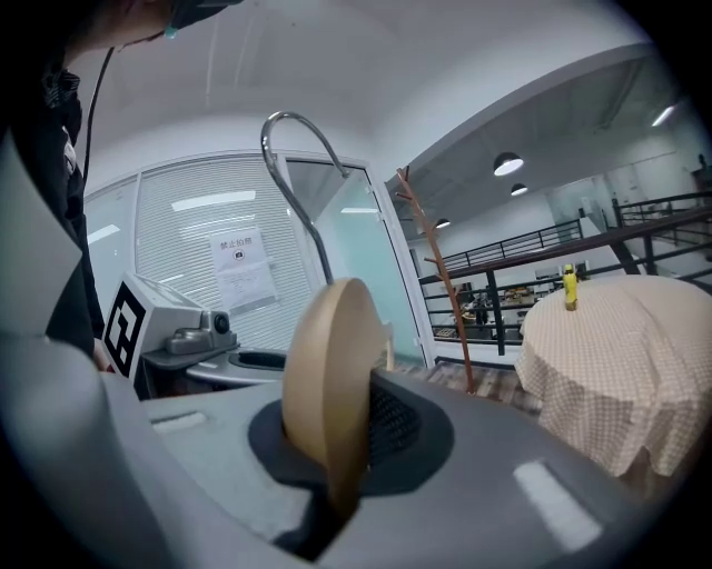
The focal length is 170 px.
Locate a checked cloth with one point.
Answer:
(612, 357)

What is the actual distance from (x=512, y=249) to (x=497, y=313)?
5903 millimetres

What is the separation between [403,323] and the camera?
187.4 cm

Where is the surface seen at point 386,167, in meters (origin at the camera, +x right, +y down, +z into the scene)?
(0.334, -1.347, 1.708)

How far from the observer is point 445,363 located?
5.585 ft

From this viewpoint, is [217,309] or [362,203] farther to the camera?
[362,203]

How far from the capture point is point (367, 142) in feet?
5.792

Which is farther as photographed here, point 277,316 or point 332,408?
point 277,316

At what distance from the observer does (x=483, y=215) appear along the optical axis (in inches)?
210.46

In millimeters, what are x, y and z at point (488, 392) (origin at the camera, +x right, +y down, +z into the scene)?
(1094, 915, 1041)

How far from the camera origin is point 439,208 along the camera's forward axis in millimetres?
6021

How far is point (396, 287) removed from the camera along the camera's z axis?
1824 millimetres

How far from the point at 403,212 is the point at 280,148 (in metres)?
4.704

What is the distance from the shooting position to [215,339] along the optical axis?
0.121 metres

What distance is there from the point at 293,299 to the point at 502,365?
189.5 cm

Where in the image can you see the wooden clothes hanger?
(325,379)

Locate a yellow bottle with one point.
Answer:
(570,288)

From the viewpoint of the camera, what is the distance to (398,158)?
1552 mm

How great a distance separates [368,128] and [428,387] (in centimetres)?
269.9
